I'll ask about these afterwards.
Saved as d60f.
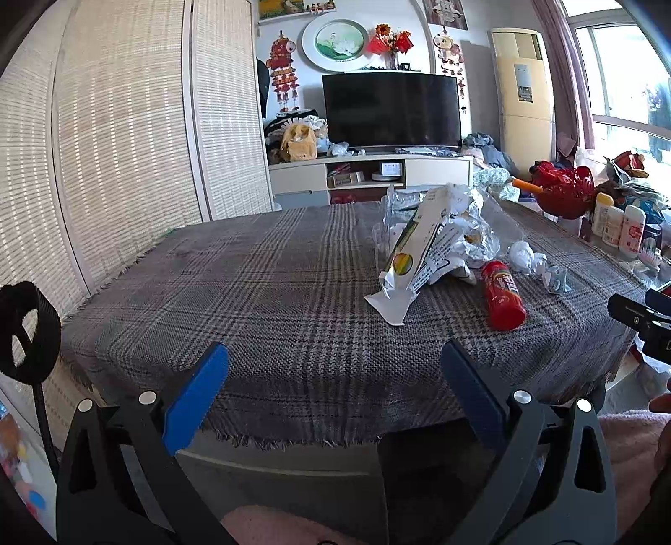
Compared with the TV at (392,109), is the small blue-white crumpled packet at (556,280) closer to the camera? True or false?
True
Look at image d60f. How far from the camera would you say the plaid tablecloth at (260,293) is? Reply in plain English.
Approximately 29.6 cm.
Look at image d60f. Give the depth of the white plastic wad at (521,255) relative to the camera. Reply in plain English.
Estimated at 25.9 cm.
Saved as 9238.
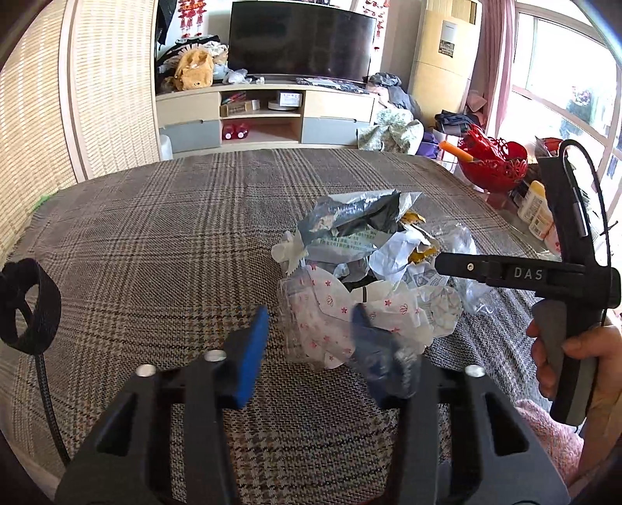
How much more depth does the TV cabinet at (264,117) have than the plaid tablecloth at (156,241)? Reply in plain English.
It's 117.4 cm deeper.
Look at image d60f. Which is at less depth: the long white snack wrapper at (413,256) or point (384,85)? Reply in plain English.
The long white snack wrapper at (413,256), I think.
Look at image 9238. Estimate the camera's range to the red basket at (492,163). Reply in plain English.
Its depth is about 40.4 cm.
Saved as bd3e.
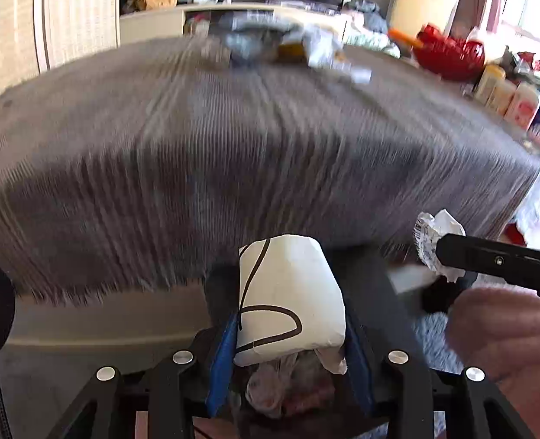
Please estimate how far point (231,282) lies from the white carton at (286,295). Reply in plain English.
approx 15.7 cm
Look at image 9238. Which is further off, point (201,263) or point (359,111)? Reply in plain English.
The more distant is point (359,111).
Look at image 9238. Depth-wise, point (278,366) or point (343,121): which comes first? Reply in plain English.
Point (278,366) is in front.
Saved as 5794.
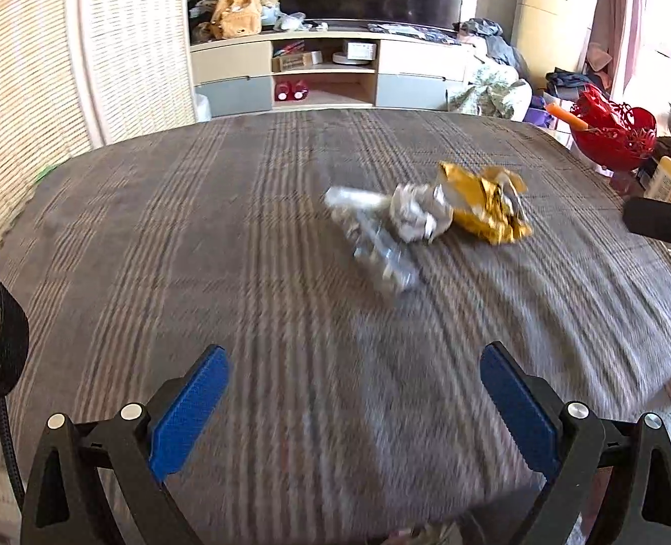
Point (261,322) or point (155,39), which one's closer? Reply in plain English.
Closer: point (261,322)
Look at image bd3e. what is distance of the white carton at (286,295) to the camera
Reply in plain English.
10.1 cm.
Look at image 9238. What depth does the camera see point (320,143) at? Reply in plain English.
About 144.6 cm from the camera.
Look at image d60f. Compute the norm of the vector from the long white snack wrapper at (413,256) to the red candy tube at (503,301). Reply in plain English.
Approximately 9.5 cm.
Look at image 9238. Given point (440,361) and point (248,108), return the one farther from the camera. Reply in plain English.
Point (248,108) is the farther one.
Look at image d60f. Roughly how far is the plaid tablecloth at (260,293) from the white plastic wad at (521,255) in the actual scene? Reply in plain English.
Close to 32.2 cm.
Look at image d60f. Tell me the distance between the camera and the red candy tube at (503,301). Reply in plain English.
I'd say 19.7 cm.
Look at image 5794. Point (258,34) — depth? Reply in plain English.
I'd say 107.0 cm.
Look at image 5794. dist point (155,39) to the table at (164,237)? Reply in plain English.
The distance is about 78.2 cm.
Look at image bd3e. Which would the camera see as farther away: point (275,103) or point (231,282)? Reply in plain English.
Point (231,282) sits farther back.
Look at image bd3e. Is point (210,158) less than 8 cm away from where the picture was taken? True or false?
False
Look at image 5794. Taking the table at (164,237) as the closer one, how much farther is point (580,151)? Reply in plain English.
Estimated 19.8 cm.
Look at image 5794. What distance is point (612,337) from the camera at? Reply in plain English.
Looks like 17.6 cm.
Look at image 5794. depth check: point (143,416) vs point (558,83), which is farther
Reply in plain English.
The more distant is point (558,83).
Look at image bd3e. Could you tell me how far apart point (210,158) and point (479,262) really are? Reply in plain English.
Best guess: 15.7 cm.
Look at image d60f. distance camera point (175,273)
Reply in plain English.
Point (175,273) sits about 37.5 cm away.
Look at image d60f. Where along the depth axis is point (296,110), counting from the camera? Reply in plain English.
It's roughly 176.6 cm from the lens.
